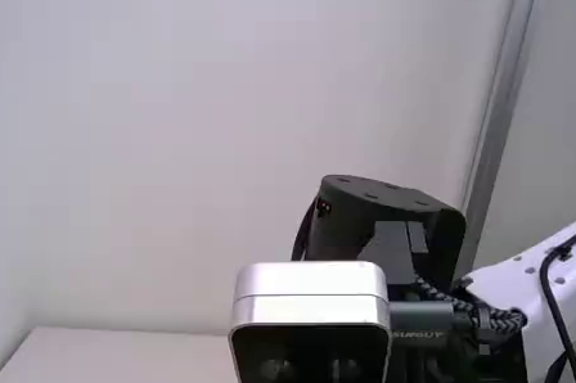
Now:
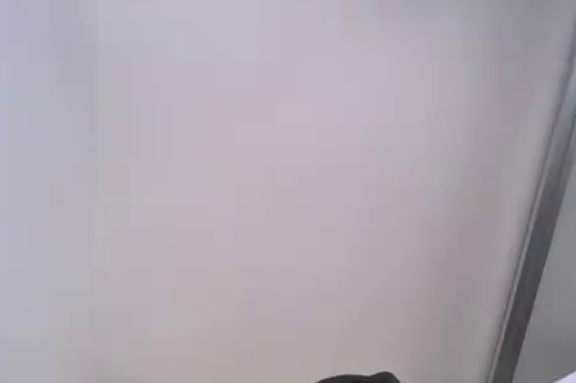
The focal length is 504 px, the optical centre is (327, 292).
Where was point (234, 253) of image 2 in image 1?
[170, 164]
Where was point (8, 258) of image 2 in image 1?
out of view
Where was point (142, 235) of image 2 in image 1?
[62, 145]
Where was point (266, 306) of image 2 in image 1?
[210, 222]
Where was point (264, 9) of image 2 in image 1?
out of view
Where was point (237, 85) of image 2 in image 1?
out of view
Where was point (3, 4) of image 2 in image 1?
out of view
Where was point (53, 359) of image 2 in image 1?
out of view
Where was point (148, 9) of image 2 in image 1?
out of view
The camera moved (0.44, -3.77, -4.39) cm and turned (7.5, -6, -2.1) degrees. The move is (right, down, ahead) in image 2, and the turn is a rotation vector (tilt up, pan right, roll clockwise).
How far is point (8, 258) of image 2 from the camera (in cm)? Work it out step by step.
Same point in image 1: out of view, so can't triangulate
Estimated depth ≈ 66.8 cm
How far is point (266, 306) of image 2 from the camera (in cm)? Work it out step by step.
Same point in image 1: (210, 222)
Lens distortion: small
With the camera's turn undone = (210, 222) rotated by (-7.5, 6, 2.1) degrees = (267, 286)
Parallax in y = 286 − 306 = -20 px
Pixels from centre = 286 − 292 = -6 px
Depth = (focal length × move down − pixels from centre × move ahead) ÷ parallax = (504 × (-3.77) − (-6) × (-4.39)) ÷ (-20) = (-1900.08 − 26.34) ÷ (-20) = -1926.42 ÷ (-20) = 96.3 cm
